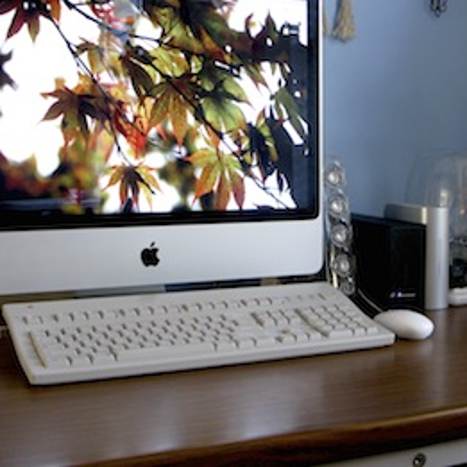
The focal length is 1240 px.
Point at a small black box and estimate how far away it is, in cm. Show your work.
Pixel: (390, 260)
Endpoints: (374, 217), (407, 306)
Size in the image = √((407 − 374)² + (306 − 217)²) = 95 px
Real size ≈ 15.5 cm
Distance = focal length × real size ÷ size in the image = 1240 × 15.5 ÷ 95 = 202.3 cm
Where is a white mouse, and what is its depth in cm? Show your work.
Pixel: (405, 324)
Endpoints: (374, 317), (432, 330)
Size in the image = √((432 − 374)² + (330 − 317)²) = 59 px
Real size ≈ 8.6 cm
Distance = focal length × real size ÷ size in the image = 1240 × 8.6 ÷ 59 = 180.7 cm
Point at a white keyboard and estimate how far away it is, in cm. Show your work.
Pixel: (185, 330)
Endpoints: (13, 340), (385, 330)
Size in the image = √((385 − 13)² + (340 − 330)²) = 372 px
Real size ≈ 51.8 cm
Distance = focal length × real size ÷ size in the image = 1240 × 51.8 ÷ 372 = 172.7 cm
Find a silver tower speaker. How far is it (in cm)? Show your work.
Pixel: (339, 228)
Endpoints: (333, 158), (346, 294)
Size in the image = √((346 − 333)² + (294 − 158)²) = 137 px
Real size ≈ 22.9 cm
Distance = focal length × real size ÷ size in the image = 1240 × 22.9 ÷ 137 = 207.3 cm
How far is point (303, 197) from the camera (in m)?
1.961
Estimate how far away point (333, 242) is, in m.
2.076
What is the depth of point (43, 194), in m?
1.789
